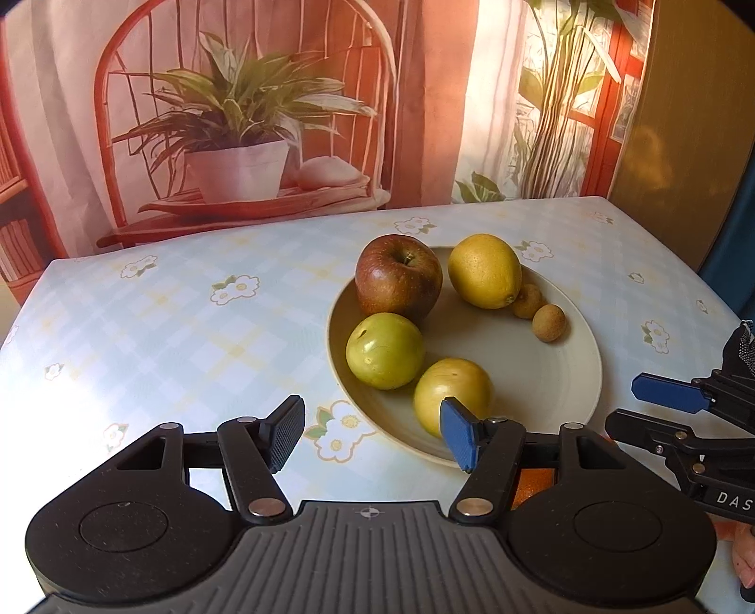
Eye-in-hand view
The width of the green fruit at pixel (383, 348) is 0.04 m.
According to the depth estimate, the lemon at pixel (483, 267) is 0.24 m from the camera.
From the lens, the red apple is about 0.22 m away.
